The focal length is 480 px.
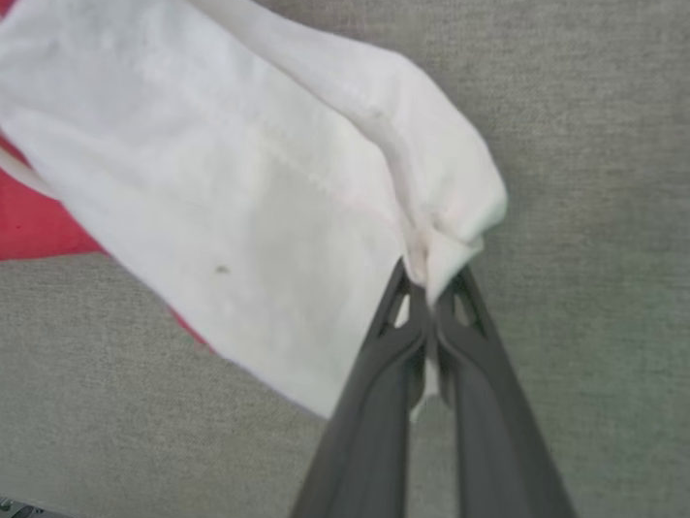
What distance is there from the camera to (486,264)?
127mm

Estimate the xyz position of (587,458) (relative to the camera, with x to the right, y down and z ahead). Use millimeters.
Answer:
(67, 56, 125)

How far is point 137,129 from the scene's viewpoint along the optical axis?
0.109m

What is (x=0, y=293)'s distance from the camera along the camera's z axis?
0.195 m

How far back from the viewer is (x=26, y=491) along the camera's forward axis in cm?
22.0

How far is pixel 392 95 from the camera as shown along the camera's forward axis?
10.7 cm

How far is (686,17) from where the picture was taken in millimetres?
102

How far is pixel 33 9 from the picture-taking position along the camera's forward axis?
10.3cm

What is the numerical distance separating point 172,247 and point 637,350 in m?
0.118

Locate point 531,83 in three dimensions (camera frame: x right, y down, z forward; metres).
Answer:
(0.049, -0.046, 0.117)

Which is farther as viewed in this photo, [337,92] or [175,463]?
[175,463]

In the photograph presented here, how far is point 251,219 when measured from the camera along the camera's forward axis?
0.106 meters

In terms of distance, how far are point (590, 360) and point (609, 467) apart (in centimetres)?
3.1

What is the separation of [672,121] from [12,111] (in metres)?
0.155

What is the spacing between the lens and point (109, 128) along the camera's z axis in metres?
0.110

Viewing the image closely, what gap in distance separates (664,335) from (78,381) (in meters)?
0.197

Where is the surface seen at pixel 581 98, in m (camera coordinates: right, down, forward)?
(0.061, -0.042, 0.113)

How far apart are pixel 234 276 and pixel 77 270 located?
0.326ft

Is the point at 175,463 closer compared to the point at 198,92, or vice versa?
the point at 198,92

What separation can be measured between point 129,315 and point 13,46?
0.304ft

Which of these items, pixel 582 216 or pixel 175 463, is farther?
pixel 175 463
